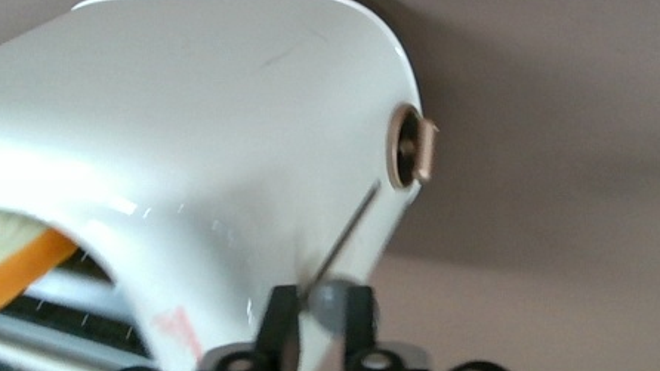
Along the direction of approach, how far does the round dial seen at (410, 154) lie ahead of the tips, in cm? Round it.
10cm
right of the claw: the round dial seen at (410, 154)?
yes
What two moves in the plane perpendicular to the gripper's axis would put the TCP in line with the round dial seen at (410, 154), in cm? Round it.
right 3cm; up 2cm
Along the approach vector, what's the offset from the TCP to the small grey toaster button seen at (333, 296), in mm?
17mm
